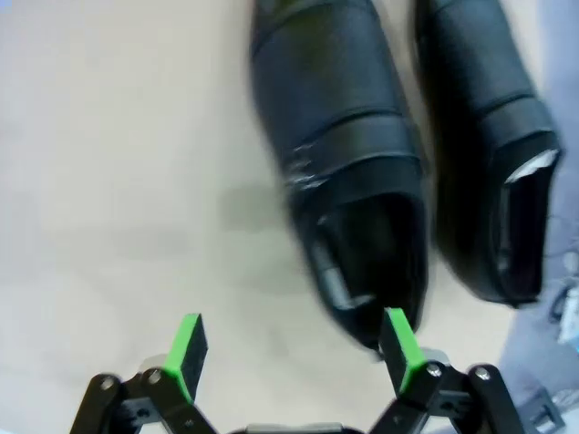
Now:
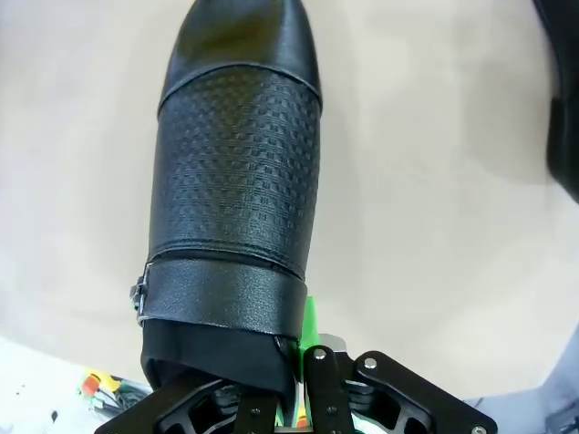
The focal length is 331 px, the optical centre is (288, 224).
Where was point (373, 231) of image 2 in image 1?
[264, 328]
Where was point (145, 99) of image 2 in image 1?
[43, 227]
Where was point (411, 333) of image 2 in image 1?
[322, 401]
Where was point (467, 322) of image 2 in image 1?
[375, 386]
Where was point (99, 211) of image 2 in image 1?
[27, 320]
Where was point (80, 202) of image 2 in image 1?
[9, 311]
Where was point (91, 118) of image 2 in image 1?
[3, 240]
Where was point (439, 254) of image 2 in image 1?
[331, 339]
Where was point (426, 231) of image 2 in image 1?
[314, 323]
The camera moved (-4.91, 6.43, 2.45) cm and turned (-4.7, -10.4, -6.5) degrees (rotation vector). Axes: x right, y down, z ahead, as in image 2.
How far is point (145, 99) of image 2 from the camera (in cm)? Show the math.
Match in image 1: (43, 227)
Lens distortion: too large to triangulate
Depth by eye ~ 24.7 cm
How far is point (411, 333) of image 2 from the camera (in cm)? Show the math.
Match in image 1: (322, 401)
Lens distortion: too large to triangulate
Depth by eye ~ 31.3 cm
